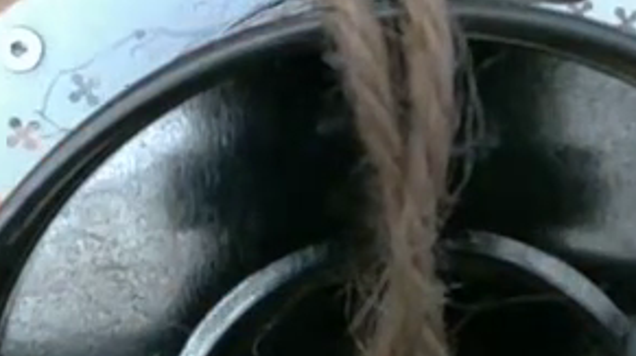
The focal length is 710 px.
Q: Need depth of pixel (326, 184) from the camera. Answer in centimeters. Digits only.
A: 8.3
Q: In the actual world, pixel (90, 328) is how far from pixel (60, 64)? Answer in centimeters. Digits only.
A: 7.8
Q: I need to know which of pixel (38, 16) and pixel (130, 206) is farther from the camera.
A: pixel (38, 16)
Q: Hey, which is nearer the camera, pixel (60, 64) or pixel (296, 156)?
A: pixel (296, 156)
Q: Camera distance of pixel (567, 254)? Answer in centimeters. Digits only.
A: 8.5
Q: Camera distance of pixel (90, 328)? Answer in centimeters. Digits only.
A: 8.1
